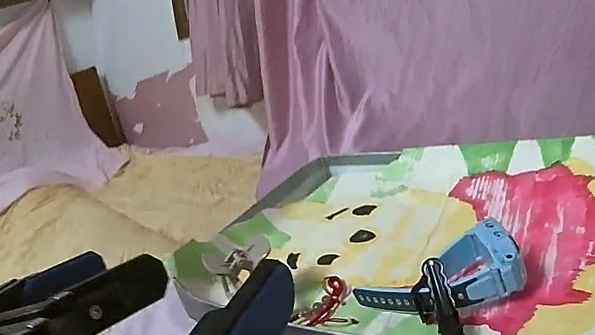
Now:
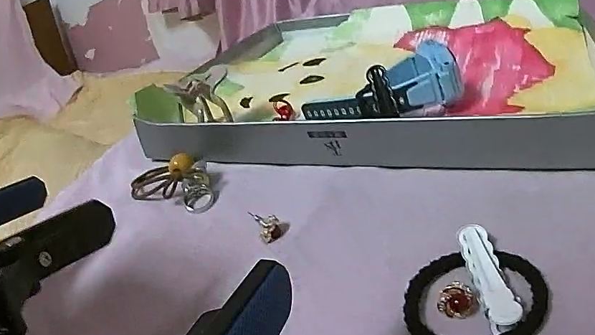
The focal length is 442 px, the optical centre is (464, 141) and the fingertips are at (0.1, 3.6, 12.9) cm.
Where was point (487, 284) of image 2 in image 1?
out of view
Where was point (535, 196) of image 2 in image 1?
out of view
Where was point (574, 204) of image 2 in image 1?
out of view
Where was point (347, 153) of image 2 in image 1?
out of view
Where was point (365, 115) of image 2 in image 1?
[422, 312]
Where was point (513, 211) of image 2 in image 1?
out of view
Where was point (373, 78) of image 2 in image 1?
[428, 273]
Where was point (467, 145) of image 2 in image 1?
out of view
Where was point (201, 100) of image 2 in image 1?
[245, 272]
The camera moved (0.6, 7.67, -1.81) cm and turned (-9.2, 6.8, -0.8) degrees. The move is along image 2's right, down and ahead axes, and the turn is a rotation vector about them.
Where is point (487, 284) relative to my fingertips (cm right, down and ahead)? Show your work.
In image 1: out of view, so can't triangulate
Depth ≈ 16.2 cm
Right of the camera ≈ 0.8 cm
Down from the camera ≈ 5.4 cm
Offset = (right, down, depth) - fingertips = (0.8, 5.4, 16.2) - (0.1, 3.6, 12.9) = (0.7, 1.8, 3.3) cm
If I closed now, would that point be between the fingertips? no
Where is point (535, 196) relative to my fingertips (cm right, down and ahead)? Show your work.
In image 1: out of view, so can't triangulate
Depth ≈ 21.9 cm
Right of the camera = (x - centre x) * depth / focal length = (535 - 464) * 21.9 / 442 = 3.5 cm
Down from the camera = (y - centre y) * depth / focal length = (196 - 141) * 21.9 / 442 = 2.7 cm
Offset = (right, down, depth) - fingertips = (3.5, 2.7, 21.9) - (0.1, 3.6, 12.9) = (3.4, -0.9, 9.0) cm
If I closed now, would that point be between the fingertips? no
